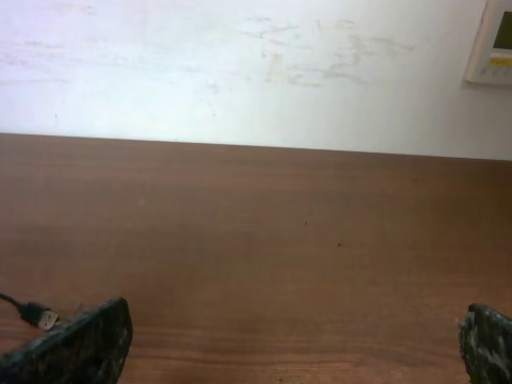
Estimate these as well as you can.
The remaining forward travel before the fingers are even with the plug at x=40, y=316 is 138 mm.
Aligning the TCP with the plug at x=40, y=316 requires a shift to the left.
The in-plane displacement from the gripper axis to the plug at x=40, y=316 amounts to 212 mm to the left and 137 mm down.
